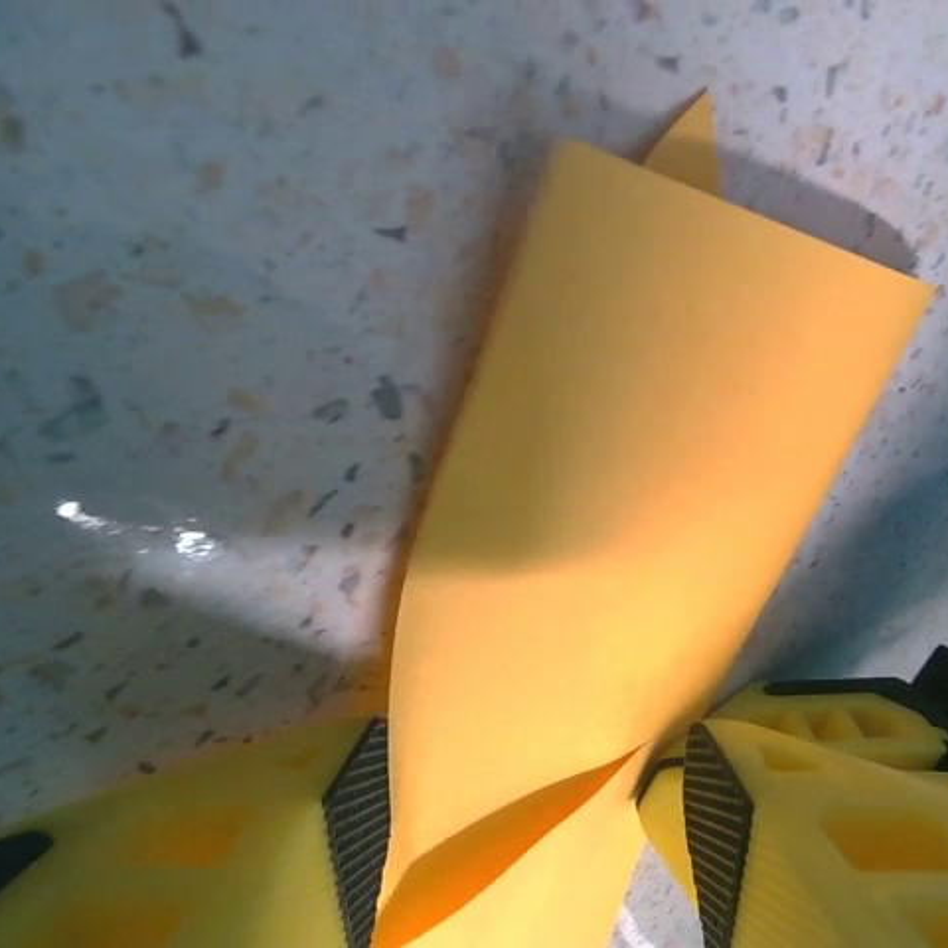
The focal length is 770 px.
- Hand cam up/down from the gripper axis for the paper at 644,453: up
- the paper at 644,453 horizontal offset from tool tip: right by 14 mm
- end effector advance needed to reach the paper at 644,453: 23 mm
